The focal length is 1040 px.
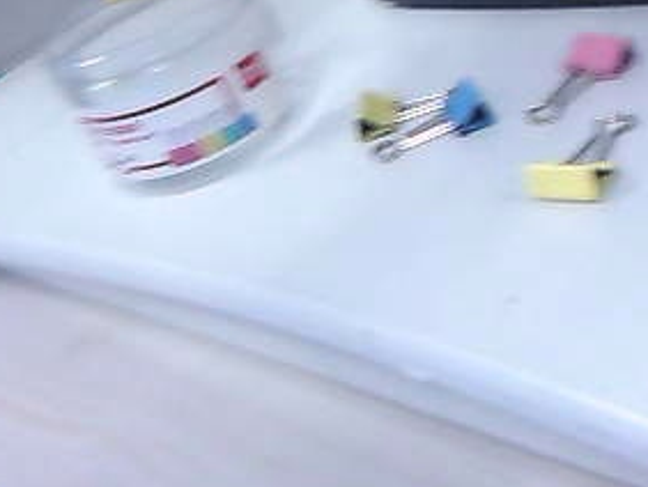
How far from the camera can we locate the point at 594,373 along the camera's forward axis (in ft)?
0.879

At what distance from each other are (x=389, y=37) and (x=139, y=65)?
13.0 cm

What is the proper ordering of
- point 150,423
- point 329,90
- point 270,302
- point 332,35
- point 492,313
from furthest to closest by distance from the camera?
point 332,35, point 329,90, point 150,423, point 270,302, point 492,313

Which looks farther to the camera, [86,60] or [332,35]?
[332,35]

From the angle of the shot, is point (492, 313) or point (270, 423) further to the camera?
point (270, 423)

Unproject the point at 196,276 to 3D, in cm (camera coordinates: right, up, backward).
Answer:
(-4.6, -1.2, -39.0)

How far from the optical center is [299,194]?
407 mm

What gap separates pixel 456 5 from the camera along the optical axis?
1.611 ft

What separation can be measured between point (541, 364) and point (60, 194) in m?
0.289

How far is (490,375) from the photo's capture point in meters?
0.287

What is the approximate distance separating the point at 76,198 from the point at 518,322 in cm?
25.6

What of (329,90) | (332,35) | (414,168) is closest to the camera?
(414,168)

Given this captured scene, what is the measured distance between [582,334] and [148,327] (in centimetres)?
25.6

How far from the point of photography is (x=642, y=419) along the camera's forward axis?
0.820ft

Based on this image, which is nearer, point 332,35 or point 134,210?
point 134,210

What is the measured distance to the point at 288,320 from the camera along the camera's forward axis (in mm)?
355

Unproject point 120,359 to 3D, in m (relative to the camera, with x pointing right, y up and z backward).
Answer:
(-0.088, -0.049, -0.476)

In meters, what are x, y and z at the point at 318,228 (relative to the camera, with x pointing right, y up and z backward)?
(-0.002, 0.005, -0.382)

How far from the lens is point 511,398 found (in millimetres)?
282

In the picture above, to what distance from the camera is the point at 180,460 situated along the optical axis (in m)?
0.404

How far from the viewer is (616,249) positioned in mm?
302

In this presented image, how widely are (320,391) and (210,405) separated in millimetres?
48
